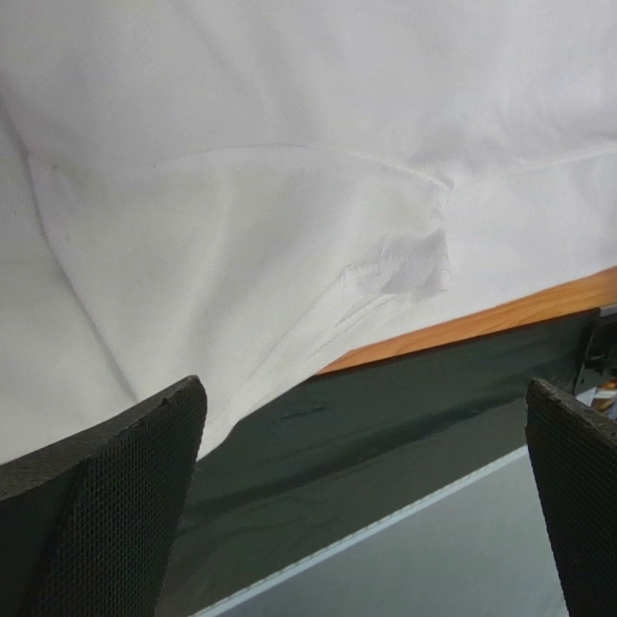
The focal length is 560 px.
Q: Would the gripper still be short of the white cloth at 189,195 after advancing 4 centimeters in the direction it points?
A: Yes
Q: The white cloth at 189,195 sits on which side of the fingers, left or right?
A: Left
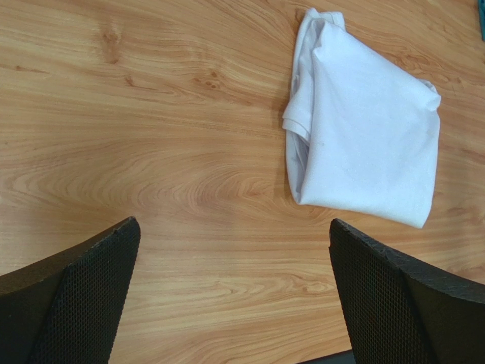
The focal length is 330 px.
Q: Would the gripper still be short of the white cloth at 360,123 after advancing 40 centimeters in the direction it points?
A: No
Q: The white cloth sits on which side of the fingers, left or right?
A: Right
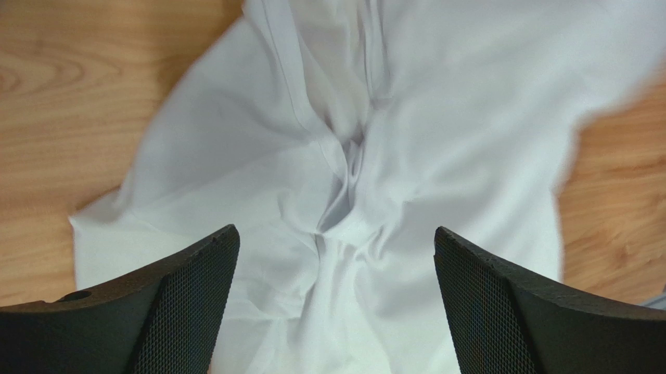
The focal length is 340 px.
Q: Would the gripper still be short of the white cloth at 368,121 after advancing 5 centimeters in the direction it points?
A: Yes
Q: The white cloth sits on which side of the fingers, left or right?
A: Right
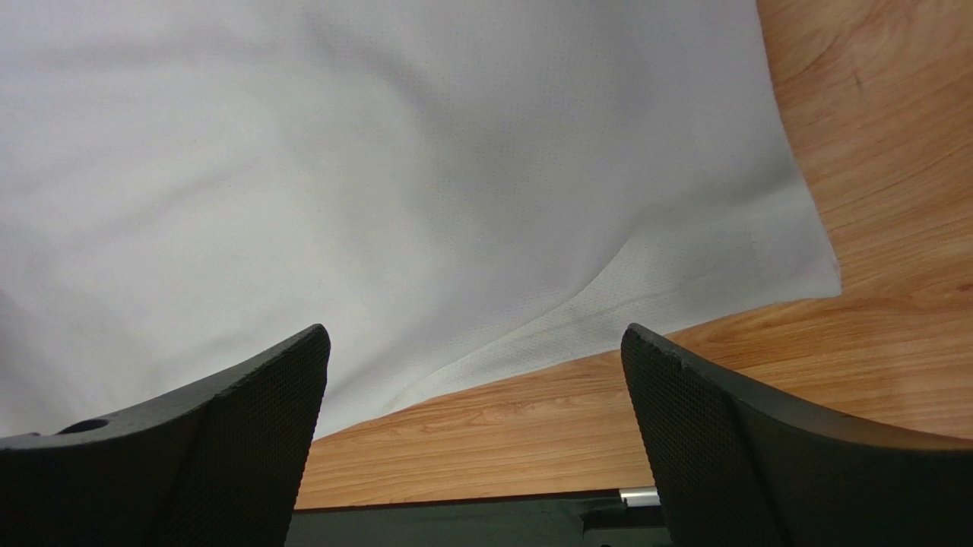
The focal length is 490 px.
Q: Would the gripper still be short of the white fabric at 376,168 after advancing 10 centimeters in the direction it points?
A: No
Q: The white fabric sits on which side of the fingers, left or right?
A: Left
